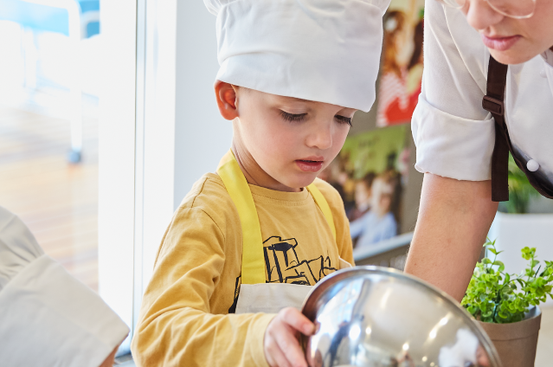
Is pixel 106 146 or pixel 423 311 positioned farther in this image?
pixel 106 146

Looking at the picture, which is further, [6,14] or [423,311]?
[6,14]

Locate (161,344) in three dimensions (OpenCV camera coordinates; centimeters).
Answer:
(-13, 18, 106)

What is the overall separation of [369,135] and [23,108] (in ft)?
3.72

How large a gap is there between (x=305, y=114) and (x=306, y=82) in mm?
52

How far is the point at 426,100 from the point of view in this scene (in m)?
1.38

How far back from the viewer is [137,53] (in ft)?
8.50

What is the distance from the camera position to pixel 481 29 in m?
1.09

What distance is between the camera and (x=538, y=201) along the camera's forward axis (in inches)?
140

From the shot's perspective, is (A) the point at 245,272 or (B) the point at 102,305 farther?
(A) the point at 245,272

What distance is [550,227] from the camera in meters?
3.40

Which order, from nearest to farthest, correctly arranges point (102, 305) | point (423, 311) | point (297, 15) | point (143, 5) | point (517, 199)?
1. point (423, 311)
2. point (102, 305)
3. point (297, 15)
4. point (143, 5)
5. point (517, 199)

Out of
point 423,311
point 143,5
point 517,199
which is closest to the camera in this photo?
point 423,311

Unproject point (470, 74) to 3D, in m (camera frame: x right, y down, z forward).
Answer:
(0.28, -0.16, 1.34)

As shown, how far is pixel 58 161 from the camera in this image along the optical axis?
9.29ft

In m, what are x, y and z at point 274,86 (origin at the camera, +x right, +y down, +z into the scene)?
(0.00, -0.13, 1.22)

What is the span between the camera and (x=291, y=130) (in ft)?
4.08

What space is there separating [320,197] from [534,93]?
1.17ft

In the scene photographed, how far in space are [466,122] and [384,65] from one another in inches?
71.9

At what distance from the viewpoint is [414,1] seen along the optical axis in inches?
124

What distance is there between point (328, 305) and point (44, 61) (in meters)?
2.01

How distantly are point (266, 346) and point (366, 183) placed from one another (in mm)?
2316

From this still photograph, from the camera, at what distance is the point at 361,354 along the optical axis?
817mm
